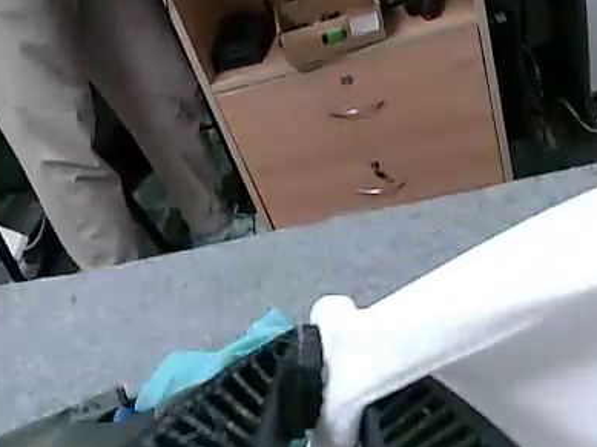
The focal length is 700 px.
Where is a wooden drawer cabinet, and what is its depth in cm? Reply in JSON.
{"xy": [356, 125], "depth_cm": 130.0}
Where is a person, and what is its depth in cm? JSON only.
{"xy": [49, 63], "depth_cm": 114.4}
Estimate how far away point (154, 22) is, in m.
1.283
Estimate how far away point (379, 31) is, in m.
1.204
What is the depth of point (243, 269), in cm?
64.4
